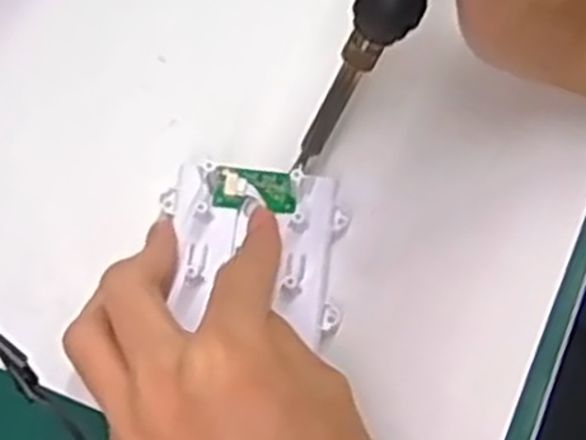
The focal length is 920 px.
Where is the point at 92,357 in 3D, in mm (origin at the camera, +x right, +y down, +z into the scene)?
(-63, 44, 293)

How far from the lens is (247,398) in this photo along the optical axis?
10.30 inches

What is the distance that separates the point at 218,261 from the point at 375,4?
0.366ft

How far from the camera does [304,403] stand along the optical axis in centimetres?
27.1

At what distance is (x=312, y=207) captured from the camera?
1.134ft

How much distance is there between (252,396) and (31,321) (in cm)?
11.8

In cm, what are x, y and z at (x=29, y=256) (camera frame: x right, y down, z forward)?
(-10.0, 1.4, 35.9)

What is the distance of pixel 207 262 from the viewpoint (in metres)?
0.341

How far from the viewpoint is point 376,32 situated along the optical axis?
294 millimetres

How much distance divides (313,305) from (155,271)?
0.059m

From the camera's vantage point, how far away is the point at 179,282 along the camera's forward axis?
334 millimetres

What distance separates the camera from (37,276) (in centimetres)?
35.5

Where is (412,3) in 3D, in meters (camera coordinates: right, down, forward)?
(0.037, -0.066, 0.284)

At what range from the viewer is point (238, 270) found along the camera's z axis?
1.001ft

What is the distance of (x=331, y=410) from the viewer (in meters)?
0.277
